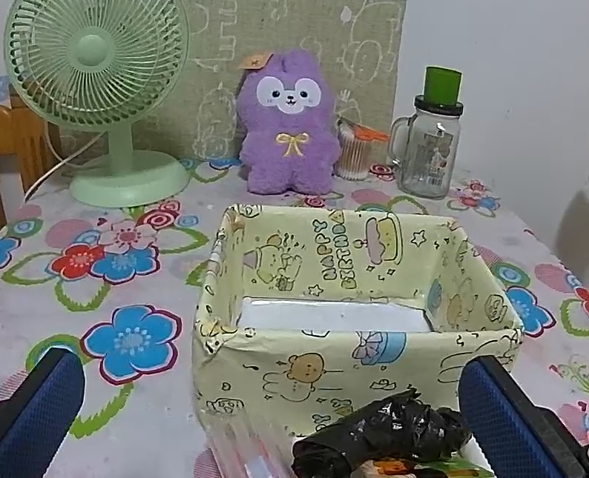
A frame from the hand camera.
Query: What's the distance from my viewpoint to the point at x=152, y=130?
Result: 69 centimetres
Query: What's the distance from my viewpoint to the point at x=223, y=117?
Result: 70 centimetres
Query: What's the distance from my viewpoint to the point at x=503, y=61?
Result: 69 centimetres
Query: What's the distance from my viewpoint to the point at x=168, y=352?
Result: 35 centimetres
